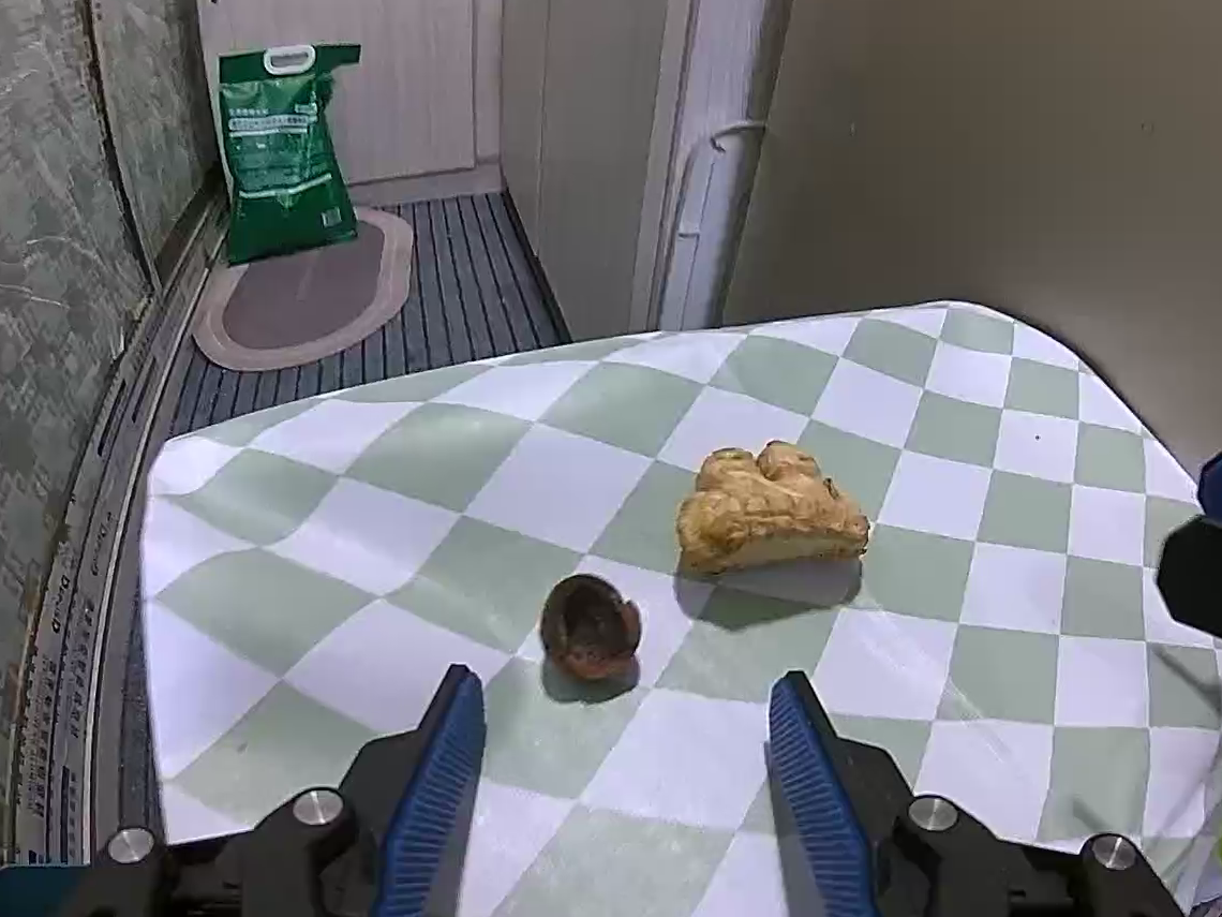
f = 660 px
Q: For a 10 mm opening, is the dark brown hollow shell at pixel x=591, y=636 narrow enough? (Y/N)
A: N
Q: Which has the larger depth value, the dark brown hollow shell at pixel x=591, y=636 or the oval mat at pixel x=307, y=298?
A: oval mat
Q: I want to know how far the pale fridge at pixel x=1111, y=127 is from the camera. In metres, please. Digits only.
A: 0.167
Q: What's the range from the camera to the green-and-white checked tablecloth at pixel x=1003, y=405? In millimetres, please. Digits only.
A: 193
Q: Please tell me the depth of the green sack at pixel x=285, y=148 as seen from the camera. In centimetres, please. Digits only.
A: 94.3
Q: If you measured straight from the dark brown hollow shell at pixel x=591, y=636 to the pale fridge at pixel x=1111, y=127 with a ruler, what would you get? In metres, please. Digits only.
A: 0.265
